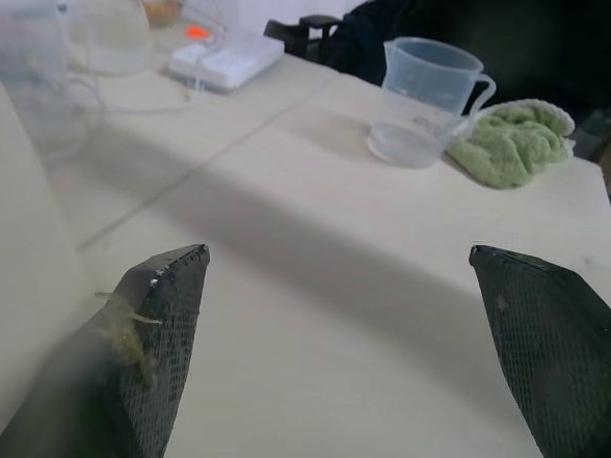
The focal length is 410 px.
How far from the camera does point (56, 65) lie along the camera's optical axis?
1.148ft

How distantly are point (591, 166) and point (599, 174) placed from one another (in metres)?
0.02

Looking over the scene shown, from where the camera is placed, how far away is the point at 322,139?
449 millimetres

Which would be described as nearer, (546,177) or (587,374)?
(587,374)

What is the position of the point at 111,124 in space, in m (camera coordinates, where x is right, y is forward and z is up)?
(-0.188, 0.391, 0.102)

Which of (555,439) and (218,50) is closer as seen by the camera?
(555,439)

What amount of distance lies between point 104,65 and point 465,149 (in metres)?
0.43

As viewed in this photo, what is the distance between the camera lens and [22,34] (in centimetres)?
31.4

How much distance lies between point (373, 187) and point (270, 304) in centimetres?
18.4

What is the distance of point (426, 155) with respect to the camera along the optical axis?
0.43 m

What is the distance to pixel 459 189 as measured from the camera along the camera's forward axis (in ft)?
1.42

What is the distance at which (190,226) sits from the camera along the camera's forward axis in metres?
0.30

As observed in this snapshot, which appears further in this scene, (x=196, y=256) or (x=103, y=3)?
(x=103, y=3)

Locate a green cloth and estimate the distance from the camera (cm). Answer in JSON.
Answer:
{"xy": [512, 142], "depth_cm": 44.1}

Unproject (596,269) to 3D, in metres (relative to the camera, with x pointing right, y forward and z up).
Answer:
(0.267, 0.371, -0.037)

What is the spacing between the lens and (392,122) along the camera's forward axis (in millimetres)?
418

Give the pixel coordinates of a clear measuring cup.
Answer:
(427, 100)

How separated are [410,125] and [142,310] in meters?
0.39

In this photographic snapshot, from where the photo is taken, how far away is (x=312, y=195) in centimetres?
36.1
